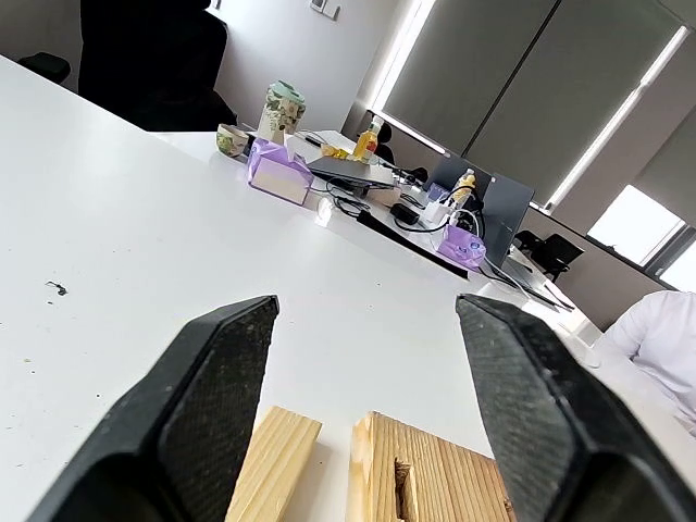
Q: Less than 100 cm between the lens and the spot at pixel column 309, row 225? Return JSON.
A: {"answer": true}
Q: I'm wondering how far the spot at pixel column 290, row 418 is from the spot at pixel column 44, row 387. Give it in centimeters. Return JSON.
A: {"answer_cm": 12.7}
Q: The spot at pixel column 44, row 387 vs the spot at pixel column 363, row 194: is the first one nearer the camera? Return JSON.
A: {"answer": true}
Q: Looking at this photo, would you say the spot at pixel column 171, row 269 is nearer to the camera than the spot at pixel column 290, row 418? Return JSON.
A: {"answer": false}
Q: What's the distance to the spot at pixel column 422, row 381 from the camera position, in centimeters? Return JSON.
A: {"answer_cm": 33.6}
Q: How far does the spot at pixel column 525, row 402 sit from the spot at pixel column 363, row 194, in centimeters? Return JSON.
A: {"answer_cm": 93.2}
Q: How far back from the lens is the spot at pixel column 525, row 402, in centimeters? Return JSON.
A: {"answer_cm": 6.2}
